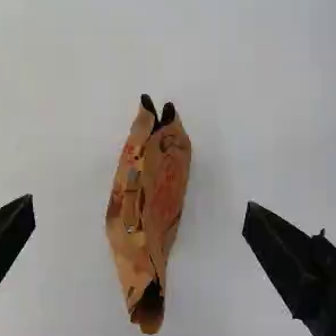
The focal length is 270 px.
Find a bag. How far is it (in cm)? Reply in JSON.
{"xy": [152, 207], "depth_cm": 47.8}
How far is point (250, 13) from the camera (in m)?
0.824
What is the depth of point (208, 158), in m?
0.769
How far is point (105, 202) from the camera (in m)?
0.750
